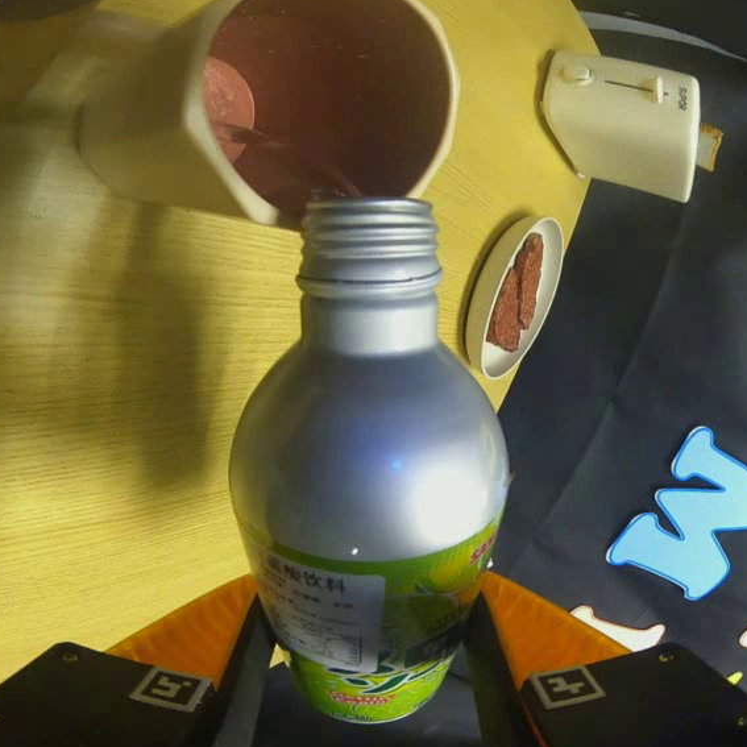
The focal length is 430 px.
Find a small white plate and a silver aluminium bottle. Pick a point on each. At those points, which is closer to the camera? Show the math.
Small white plate: pixel (515, 294), depth ≈ 44.8 cm
Silver aluminium bottle: pixel (370, 439), depth ≈ 7.6 cm
Comparison: 7.6 < 44.8
Closer: silver aluminium bottle
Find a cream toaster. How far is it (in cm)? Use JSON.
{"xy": [625, 123], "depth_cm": 26.0}
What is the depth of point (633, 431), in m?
0.62
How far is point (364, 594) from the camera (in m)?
0.08
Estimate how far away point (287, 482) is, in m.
0.08
